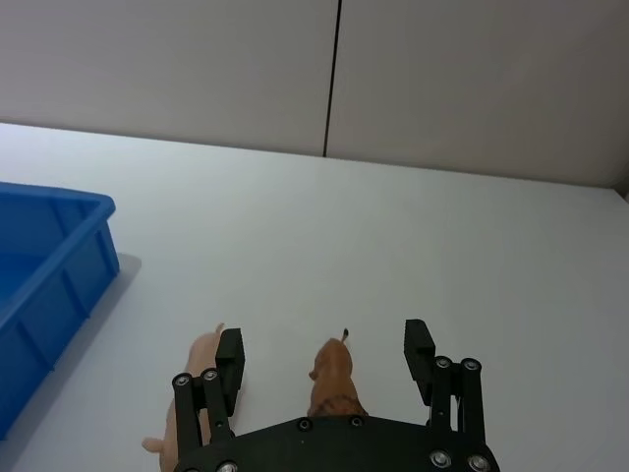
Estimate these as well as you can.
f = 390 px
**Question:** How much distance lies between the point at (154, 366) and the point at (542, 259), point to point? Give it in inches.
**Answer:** 15.3

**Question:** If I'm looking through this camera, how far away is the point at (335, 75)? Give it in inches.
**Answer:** 19.1

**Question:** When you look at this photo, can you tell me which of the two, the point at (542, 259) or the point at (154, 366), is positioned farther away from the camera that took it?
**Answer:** point at (542, 259)

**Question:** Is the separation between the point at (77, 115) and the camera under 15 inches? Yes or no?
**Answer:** no

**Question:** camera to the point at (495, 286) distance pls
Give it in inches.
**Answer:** 14.6

